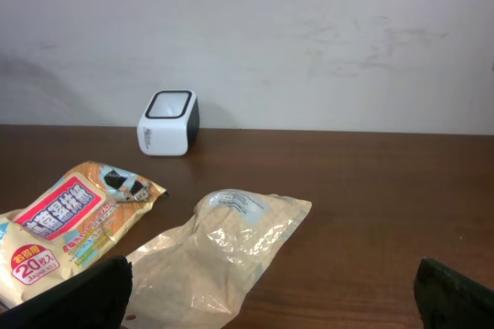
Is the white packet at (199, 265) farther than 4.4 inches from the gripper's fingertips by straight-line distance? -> yep
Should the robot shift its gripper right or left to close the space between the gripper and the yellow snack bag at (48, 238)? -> left
